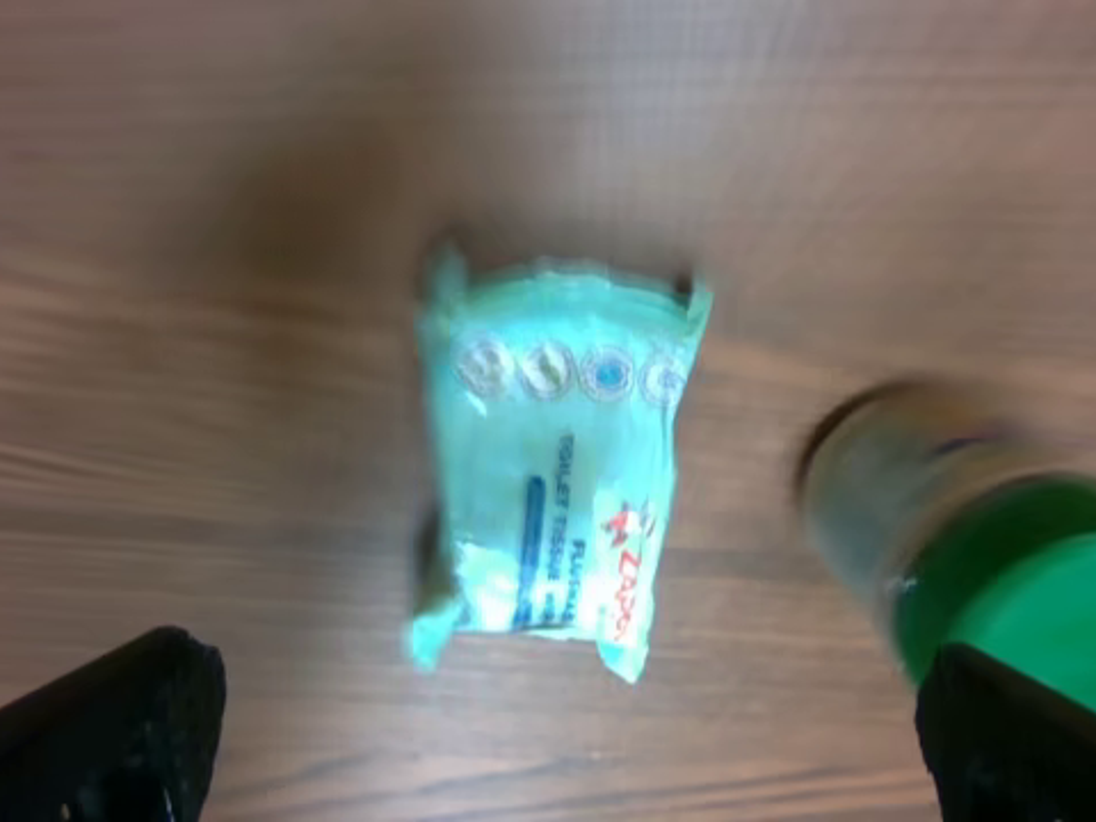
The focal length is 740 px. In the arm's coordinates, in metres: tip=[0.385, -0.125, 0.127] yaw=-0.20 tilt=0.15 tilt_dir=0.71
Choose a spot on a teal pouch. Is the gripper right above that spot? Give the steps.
Teal pouch: pixel (562, 343)
Where the gripper would land: (523, 417)
Error right in the picture ≈ 0.011 m
Error up in the picture ≈ 0.018 m
Picture right, in the arm's axes = (cos(yaw), sin(yaw)) = (cos(-0.20), sin(-0.20)) = (0.980, -0.199)
Picture up, in the arm's axes = (-sin(yaw), cos(yaw)) = (0.199, 0.980)
Move = error right × picture right + error up × picture up = 0.011 × (0.980, -0.199) + 0.018 × (0.199, 0.980) = (0.014, 0.015) m
Goal = tip + move = (0.385, -0.125) + (0.014, 0.015) = (0.399, -0.110) m
Distance to move = √(0.014² + 0.015²) = 0.021 m
Lined up (within 0.02 m)? 0.021 ≥ 0.02, so no
